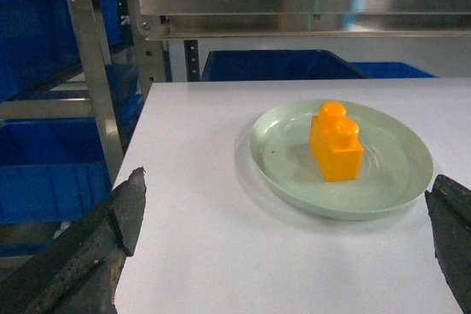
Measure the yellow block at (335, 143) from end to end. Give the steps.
Actual size: about 7.7 cm
Opposite edges: (327, 102), (342, 179)
Apparent size = sqrt((342 - 327)^2 + (179 - 102)^2) = 78 px
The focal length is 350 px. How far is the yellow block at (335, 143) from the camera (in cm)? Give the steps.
Distance from the camera = focal length * actual size / apparent size = 350 * 7.7 / 78 = 34.6 cm
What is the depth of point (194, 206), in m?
0.308
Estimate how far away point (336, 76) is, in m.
0.911
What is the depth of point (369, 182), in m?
0.334
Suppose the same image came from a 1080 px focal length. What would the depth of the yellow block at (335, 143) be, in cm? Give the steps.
Distance from the camera = focal length * actual size / apparent size = 1080 * 7.7 / 78 = 106.6 cm
